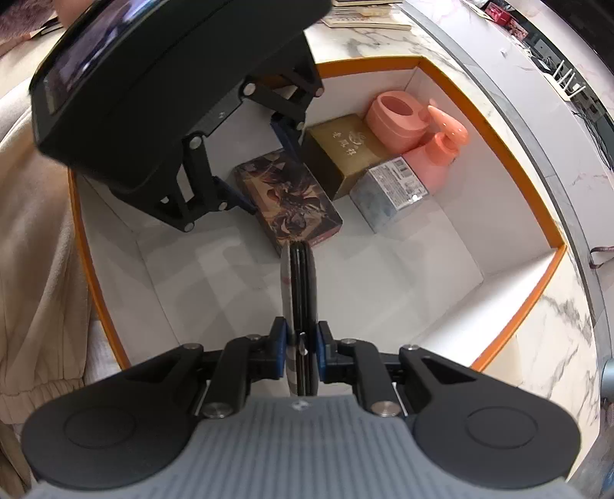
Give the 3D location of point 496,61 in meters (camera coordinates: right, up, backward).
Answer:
(1.139, 1.157, -1.098)

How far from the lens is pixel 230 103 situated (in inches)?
5.14

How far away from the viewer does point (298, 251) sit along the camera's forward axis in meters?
0.12

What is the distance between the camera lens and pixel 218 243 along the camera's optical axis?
0.23m

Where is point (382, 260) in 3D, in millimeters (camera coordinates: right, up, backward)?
(72, -2, -253)

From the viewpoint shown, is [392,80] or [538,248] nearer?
[538,248]

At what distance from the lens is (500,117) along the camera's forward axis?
38.7 centimetres

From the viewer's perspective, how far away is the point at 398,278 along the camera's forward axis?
9.85 inches

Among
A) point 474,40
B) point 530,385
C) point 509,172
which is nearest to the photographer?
point 509,172

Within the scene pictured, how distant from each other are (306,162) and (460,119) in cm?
14.7

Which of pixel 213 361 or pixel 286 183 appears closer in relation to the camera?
pixel 213 361

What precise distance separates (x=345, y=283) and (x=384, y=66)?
187 millimetres

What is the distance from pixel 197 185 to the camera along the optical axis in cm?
15.6

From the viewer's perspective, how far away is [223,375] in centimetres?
7.0

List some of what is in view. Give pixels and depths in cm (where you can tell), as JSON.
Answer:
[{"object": "flat black-and-silver disc", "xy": [301, 291], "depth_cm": 12.1}, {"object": "white box floor", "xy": [383, 276], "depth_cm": 24.8}, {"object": "card box", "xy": [302, 203], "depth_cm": 22.8}, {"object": "marble counter", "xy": [556, 326]}]

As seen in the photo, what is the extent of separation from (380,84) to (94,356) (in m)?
0.34

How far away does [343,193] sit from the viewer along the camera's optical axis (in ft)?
0.82

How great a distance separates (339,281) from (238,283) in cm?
8.3
